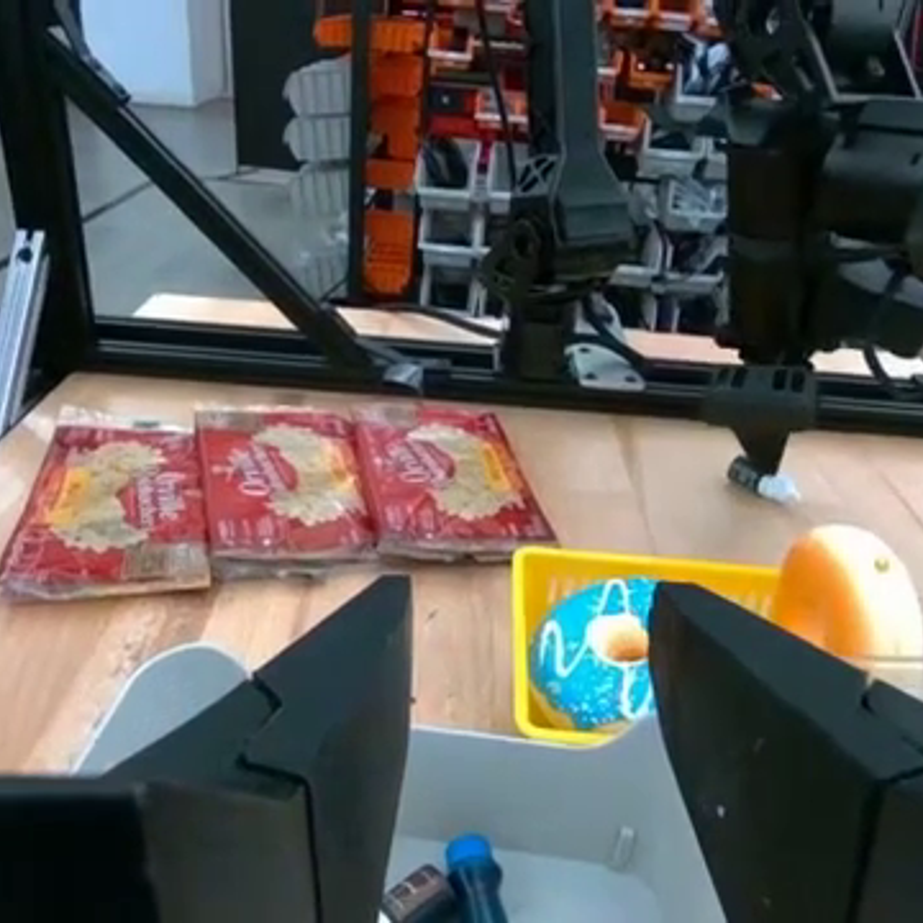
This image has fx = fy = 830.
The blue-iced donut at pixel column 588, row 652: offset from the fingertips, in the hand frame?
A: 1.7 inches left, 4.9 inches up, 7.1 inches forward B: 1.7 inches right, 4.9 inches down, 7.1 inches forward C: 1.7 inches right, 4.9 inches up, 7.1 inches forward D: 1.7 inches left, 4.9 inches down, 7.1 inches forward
B
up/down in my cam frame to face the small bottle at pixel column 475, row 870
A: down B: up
A
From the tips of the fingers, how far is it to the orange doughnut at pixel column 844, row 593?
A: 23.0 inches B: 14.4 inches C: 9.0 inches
C
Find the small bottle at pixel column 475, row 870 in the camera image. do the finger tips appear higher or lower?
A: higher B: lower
A
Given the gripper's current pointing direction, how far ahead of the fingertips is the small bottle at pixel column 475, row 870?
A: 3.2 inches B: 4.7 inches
B
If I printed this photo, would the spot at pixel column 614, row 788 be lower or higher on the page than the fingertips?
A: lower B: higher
A
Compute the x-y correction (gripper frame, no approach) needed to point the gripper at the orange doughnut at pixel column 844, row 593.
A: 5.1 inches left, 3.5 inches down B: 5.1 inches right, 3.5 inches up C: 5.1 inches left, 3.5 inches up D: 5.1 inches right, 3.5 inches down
D
